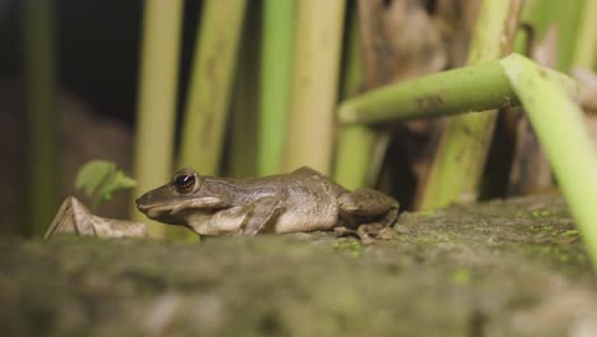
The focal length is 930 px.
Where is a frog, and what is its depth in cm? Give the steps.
Position in the image: (267, 204)
Edge pixels: (137, 202), (397, 207)
Size in pixels = √((397 - 137)² + (207 - 202)²) = 260 px
Real size ≈ 5.5 cm
Distance = focal length × real size / size in pixels = 930 × 5.5 / 260 = 19.7 cm
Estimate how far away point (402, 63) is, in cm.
24.3
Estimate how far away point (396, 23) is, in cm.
24.0
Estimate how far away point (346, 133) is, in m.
0.247
